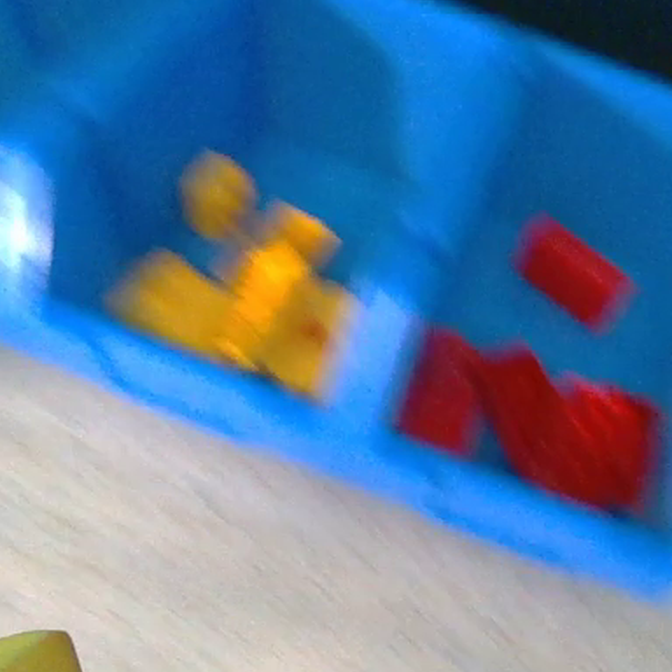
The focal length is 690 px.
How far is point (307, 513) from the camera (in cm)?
31.9
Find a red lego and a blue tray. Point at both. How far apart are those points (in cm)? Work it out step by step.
Red lego: pixel (583, 282), depth ≈ 38.8 cm
Blue tray: pixel (424, 125), depth ≈ 39.4 cm
Difference across the image ≈ 12.9 cm
Depth difference = 39.4 - 38.8 = 0.6 cm
Total distance = sqrt(difference across the image^2 + depth difference^2) = sqrt(12.9^2 + 0.6^2) = 12.9 cm
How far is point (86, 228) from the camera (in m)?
0.305
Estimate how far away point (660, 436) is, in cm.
33.8
